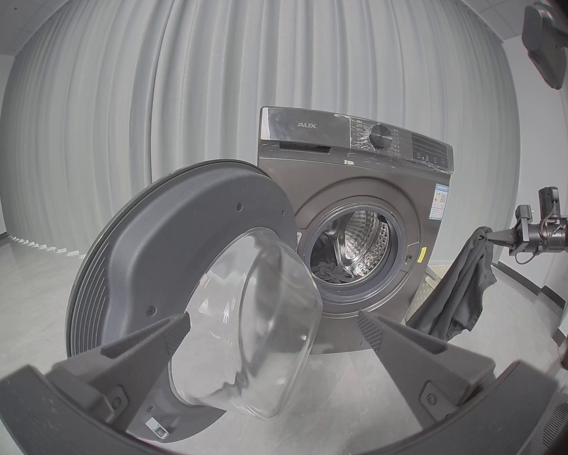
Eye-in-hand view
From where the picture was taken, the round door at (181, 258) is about thirteen centimetres away.
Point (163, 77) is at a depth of sixty-five centimetres.
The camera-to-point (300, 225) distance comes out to forty-seven centimetres.
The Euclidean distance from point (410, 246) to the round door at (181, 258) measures sixty-two centimetres.
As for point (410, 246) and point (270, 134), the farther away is point (410, 246).
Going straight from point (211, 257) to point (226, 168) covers ten centimetres.
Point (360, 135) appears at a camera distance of thirty-nine centimetres.
